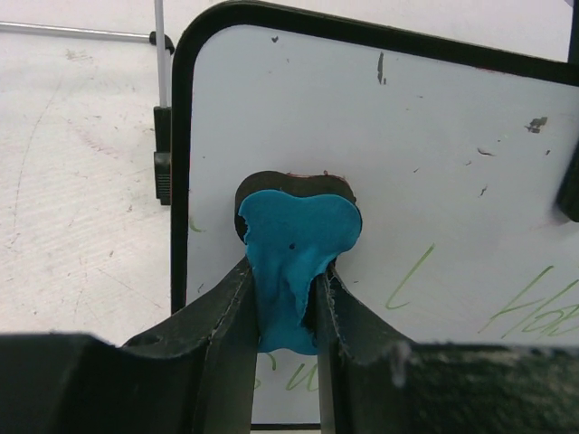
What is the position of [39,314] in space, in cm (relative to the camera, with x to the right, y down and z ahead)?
(-14.6, 5.7, 23.0)

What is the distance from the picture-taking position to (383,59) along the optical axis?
0.112 m

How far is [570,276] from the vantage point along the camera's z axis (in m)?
0.167

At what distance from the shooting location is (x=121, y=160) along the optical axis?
0.287 m

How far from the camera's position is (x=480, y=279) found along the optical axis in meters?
0.163

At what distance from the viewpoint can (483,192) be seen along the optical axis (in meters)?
0.140

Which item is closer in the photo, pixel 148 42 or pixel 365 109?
pixel 365 109

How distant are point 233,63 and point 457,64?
0.215 ft

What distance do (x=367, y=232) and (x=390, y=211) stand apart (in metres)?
0.012

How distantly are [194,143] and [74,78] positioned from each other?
0.253 meters

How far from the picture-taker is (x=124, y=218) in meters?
0.267

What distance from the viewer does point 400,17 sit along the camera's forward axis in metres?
0.437

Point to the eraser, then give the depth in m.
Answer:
[299, 226], 0.117 m

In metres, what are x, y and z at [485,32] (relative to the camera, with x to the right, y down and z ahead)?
(0.233, -0.220, 0.458)

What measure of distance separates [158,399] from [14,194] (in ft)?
0.880

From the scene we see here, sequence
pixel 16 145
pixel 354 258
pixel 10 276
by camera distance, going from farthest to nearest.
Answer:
pixel 16 145
pixel 10 276
pixel 354 258

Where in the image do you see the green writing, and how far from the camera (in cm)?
(553, 307), 17.7 cm

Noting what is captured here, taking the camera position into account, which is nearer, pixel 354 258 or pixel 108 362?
pixel 108 362

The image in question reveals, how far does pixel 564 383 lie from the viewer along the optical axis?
1.20 inches
